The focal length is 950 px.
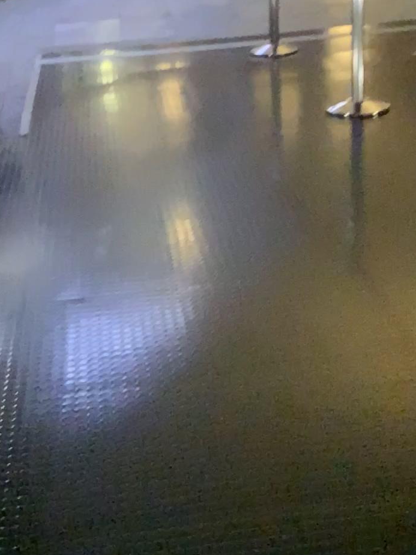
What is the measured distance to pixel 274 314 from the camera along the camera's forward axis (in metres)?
3.06

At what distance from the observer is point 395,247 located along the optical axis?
348 cm

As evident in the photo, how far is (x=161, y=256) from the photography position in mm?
3510

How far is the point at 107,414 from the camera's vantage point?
2588 millimetres

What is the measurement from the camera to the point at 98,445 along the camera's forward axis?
8.08 feet

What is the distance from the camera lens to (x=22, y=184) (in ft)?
13.8

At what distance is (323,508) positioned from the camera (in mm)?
2191

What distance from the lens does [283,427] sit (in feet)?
8.18

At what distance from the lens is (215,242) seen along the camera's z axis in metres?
3.59
